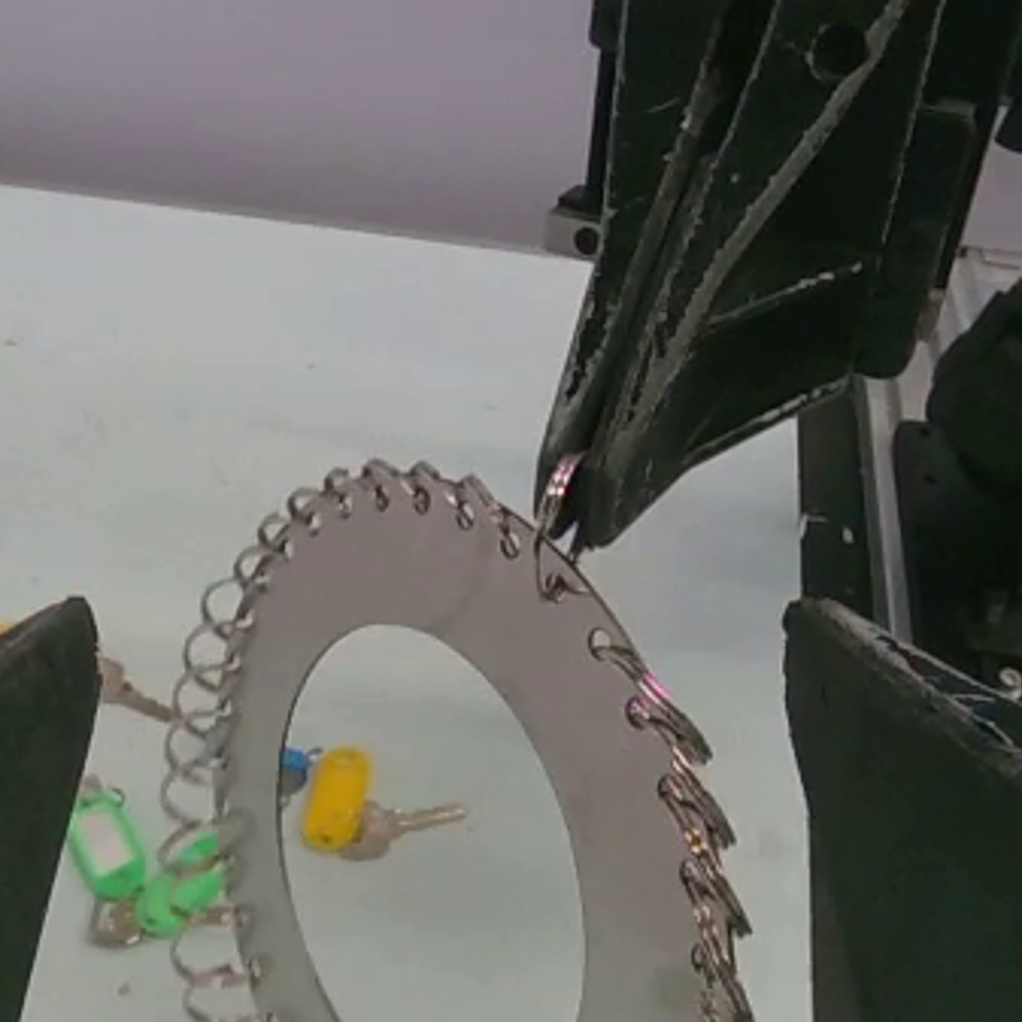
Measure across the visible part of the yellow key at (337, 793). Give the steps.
Actual span ≈ 4.4 cm
Opposite edges: (325, 849), (348, 748)
Span in pixels = √((348 - 325)² + (849 - 748)²) = 104 px
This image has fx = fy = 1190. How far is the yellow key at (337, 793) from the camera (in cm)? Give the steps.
Distance from the camera = focal length × actual span / span in pixels = 1190 × 4.4 / 104 = 50.3 cm
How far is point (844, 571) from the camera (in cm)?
60.4
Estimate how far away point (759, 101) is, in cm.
18.1
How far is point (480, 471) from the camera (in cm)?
63.7
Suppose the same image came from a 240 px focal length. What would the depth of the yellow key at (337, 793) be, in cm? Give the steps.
Distance from the camera = focal length × actual span / span in pixels = 240 × 4.4 / 104 = 10.2 cm
